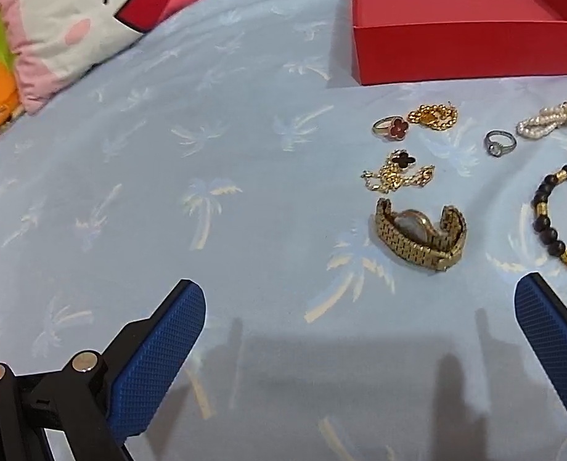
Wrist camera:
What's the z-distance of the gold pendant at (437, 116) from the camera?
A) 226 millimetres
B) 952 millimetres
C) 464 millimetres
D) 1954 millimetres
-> A)
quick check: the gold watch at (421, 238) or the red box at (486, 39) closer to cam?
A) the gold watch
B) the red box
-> A)
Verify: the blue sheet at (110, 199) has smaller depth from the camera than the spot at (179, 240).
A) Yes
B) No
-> B)
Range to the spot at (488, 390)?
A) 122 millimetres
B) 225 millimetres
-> A)
